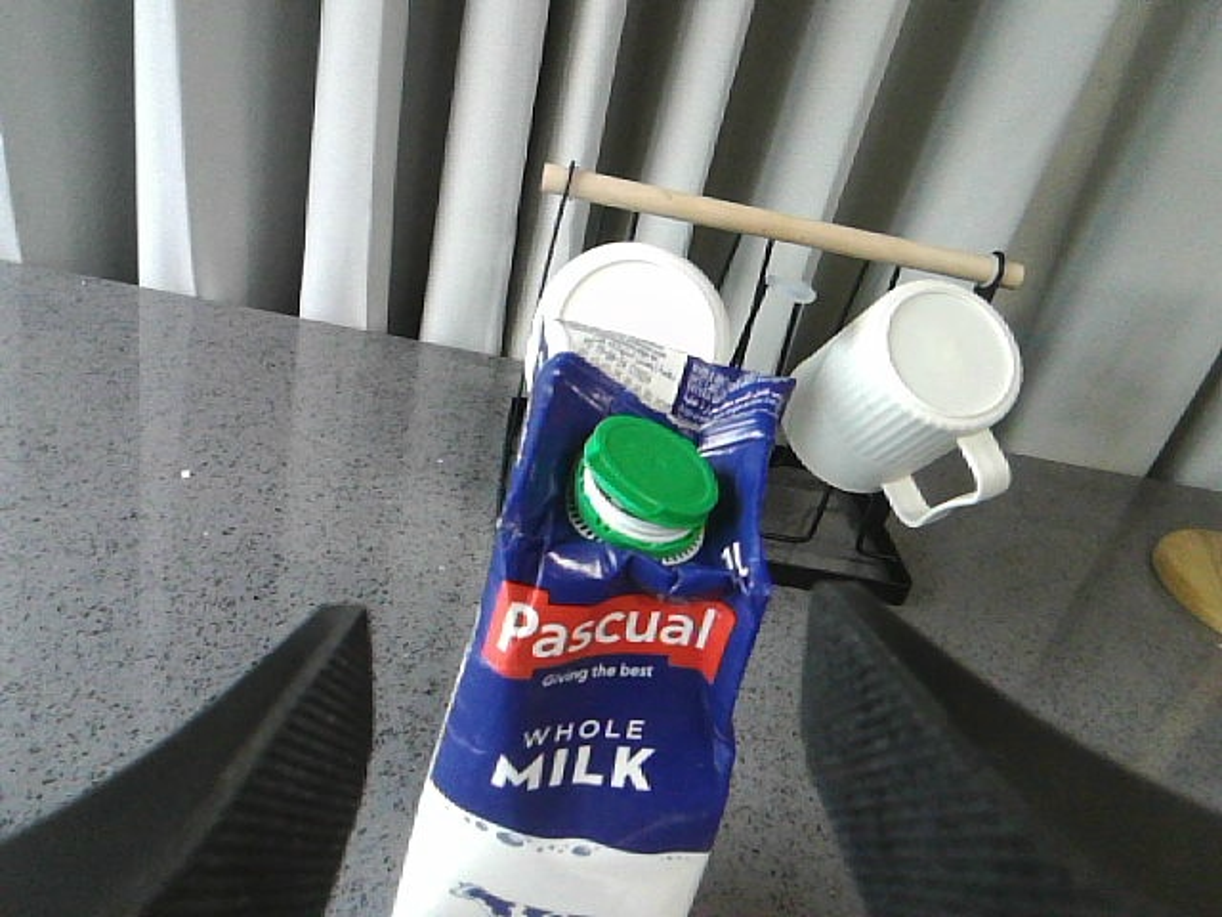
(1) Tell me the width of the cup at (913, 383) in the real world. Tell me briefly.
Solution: 11.3 cm, roughly.
